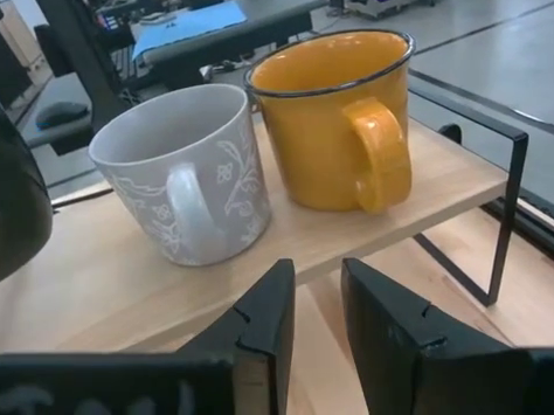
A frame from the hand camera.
If the box drawn around the glossy yellow-orange mug at (355, 91) is expanded until it covers the white mug at (194, 196) too, which vertical edge of the box stays where it was, the left or right one?

right

To drag a cursor across this photo from the white mug at (194, 196) to the glossy yellow-orange mug at (355, 91), which way would you move the mouse, right or left?

right

